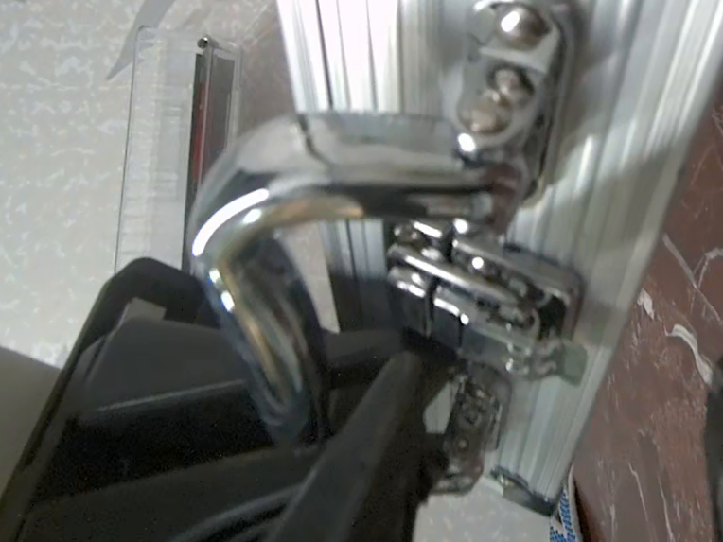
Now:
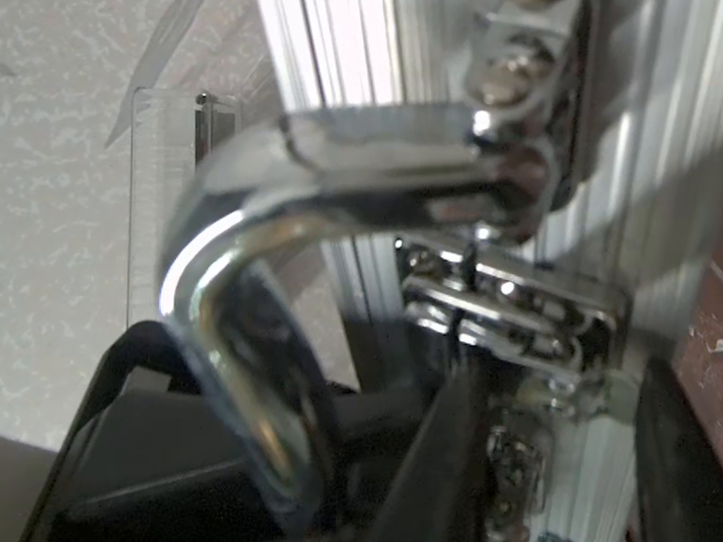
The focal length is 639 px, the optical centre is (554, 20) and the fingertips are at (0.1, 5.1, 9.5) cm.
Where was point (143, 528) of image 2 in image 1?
[143, 434]
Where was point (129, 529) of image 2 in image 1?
[130, 434]
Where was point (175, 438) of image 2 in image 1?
[174, 360]
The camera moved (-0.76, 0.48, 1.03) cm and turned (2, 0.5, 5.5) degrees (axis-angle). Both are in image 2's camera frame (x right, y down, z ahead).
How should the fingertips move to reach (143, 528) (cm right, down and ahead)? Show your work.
Match in image 1: (143, 434)
Lens distortion: small, but non-square pixels can throw off triangulation
Depth by eye ≈ 11.7 cm
Right of the camera ≈ -7.6 cm
Down from the camera ≈ 8.7 cm
From the fingertips = (right, down, depth) - fingertips = (-7.6, 8.7, 11.7) - (0.1, 5.1, 9.5) = (-7.7, 3.6, 2.2) cm
Would closing now pinch that exact spot? no
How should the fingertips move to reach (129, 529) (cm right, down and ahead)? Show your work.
Match in image 1: (130, 434)
Lens distortion: small, but non-square pixels can throw off triangulation
Depth by eye ≈ 11.7 cm
Right of the camera ≈ -7.8 cm
Down from the camera ≈ 8.7 cm
From the fingertips = (right, down, depth) - fingertips = (-7.8, 8.7, 11.7) - (0.1, 5.1, 9.5) = (-7.9, 3.6, 2.2) cm
Would closing now pinch that exact spot? no
